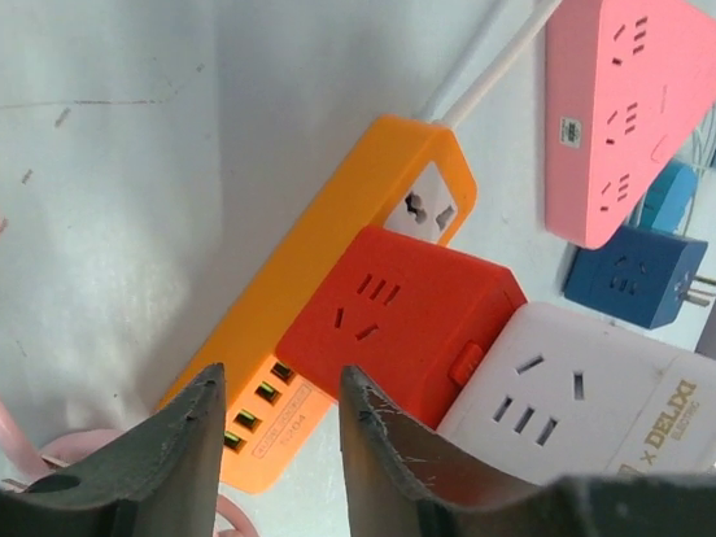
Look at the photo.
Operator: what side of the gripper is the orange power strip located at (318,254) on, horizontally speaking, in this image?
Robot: right
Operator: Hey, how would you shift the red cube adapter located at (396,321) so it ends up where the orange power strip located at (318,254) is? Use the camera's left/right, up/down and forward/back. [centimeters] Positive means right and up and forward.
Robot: (-2.2, 2.4, 3.8)
